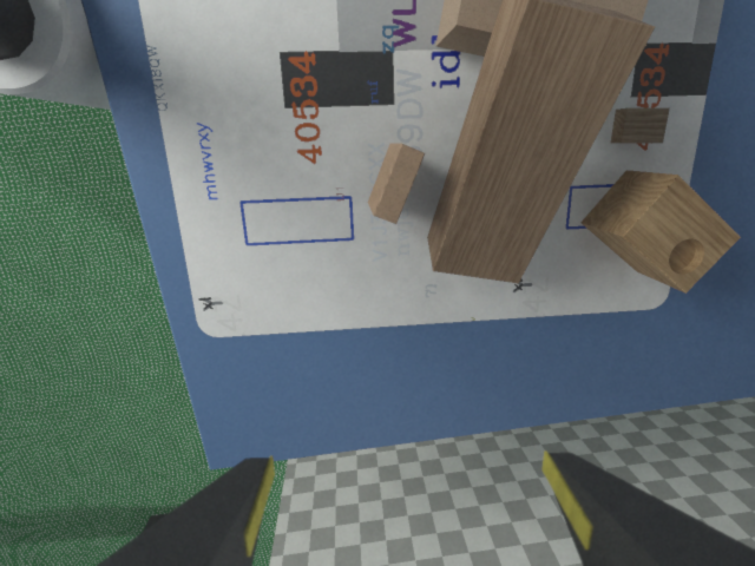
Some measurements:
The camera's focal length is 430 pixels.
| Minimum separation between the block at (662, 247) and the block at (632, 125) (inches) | 0.8 |
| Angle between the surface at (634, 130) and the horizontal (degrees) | 0 |
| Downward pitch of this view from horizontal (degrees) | 71 |
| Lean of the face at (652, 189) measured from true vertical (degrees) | 0 |
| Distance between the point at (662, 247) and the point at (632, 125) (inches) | 3.6 |
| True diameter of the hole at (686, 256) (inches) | 1.0 |
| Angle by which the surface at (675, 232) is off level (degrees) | 0 |
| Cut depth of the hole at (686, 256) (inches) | 0.3 |
